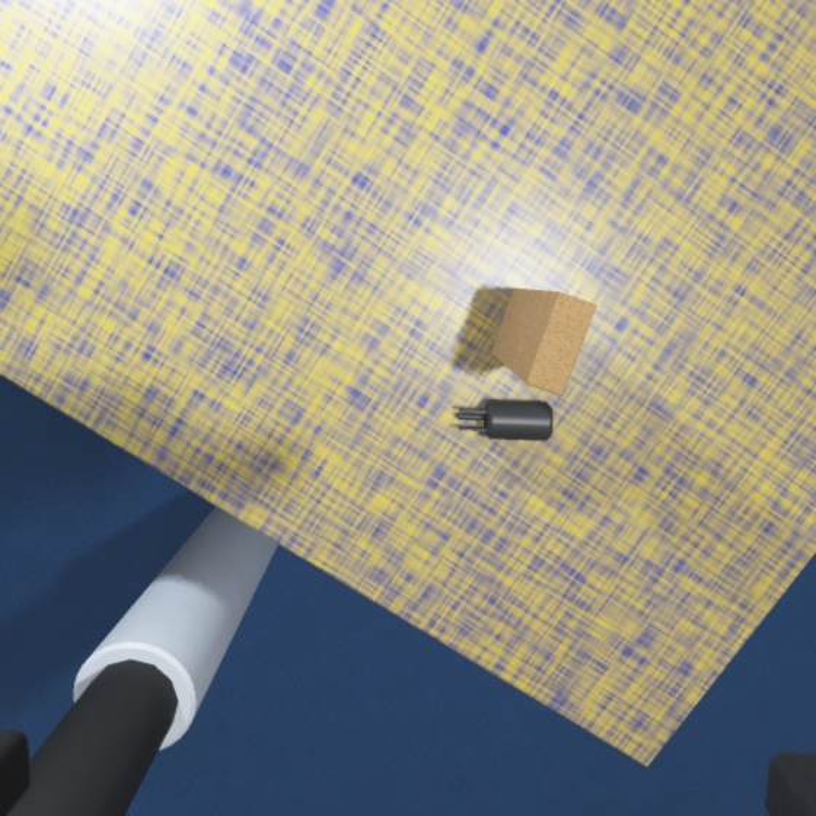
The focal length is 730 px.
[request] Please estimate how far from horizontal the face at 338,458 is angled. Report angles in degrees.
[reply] 0
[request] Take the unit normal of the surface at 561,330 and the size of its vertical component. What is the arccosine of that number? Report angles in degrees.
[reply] 0
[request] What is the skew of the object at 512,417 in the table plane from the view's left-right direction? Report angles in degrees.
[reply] 2
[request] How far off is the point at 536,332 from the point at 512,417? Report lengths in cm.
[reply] 12
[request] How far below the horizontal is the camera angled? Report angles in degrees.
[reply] 80
